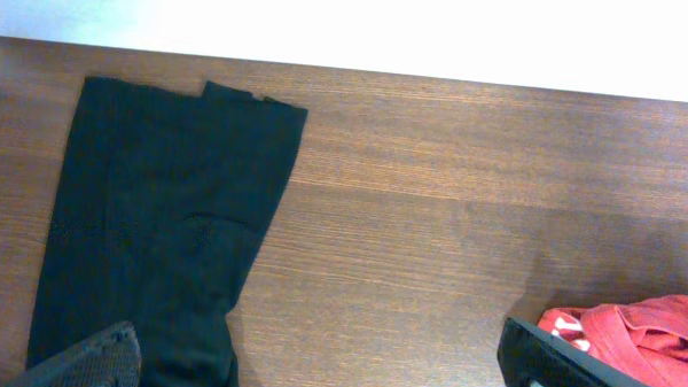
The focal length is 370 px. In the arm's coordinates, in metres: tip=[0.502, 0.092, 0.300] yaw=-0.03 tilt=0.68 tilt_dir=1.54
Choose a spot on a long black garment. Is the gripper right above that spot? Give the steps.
Long black garment: at (179, 160)
Spot straight below the gripper: (318, 304)
Offset right in the picture ≈ -0.160 m
Offset up in the picture ≈ 0.155 m
Picture right, in the arm's axes = (cos(yaw), sin(yaw)) = (cos(-0.03), sin(-0.03)) = (1.000, -0.030)
Picture up, in the arm's axes = (-sin(yaw), cos(yaw)) = (0.030, 1.000)
Move = offset right × picture right + offset up × picture up = -0.160 × (1.000, -0.030) + 0.155 × (0.030, 1.000) = (-0.155, 0.160) m
Target = tip + move = (0.502, 0.092) + (-0.155, 0.160) = (0.347, 0.252) m
Distance to move = √((-0.155)² + 0.160²) = 0.223 m
Lined up (within 0.02 m)? 0.223 ≥ 0.02, so no
